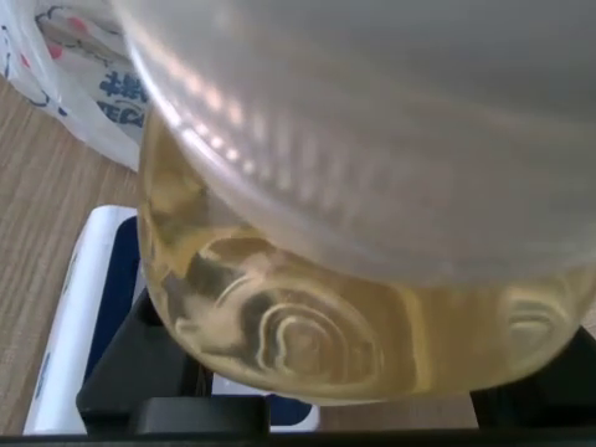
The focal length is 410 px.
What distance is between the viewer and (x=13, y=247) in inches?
7.59

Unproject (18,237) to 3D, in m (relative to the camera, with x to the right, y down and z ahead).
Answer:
(-0.139, 0.007, 0.196)

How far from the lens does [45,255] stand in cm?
19.9

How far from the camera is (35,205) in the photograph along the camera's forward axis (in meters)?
0.207

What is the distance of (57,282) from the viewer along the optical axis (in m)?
0.196

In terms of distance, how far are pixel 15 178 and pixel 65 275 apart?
0.060 meters

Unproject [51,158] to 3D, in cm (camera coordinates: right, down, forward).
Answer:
(-13.8, -3.7, 22.2)

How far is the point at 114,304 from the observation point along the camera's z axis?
148 millimetres

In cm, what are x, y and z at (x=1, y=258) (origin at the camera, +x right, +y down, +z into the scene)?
(-14.2, 1.7, 18.8)

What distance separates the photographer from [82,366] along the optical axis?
0.136 m

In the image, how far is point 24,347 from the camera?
0.583 ft

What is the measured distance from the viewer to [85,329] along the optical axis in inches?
5.64

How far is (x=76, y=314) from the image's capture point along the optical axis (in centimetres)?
14.9

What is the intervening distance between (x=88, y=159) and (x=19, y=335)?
0.104 m
